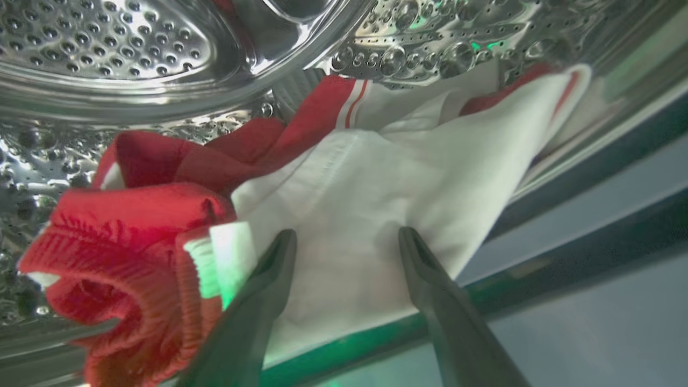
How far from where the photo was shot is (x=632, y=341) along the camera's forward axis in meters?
0.332

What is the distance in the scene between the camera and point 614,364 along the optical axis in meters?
0.326

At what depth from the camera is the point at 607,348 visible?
33.2cm
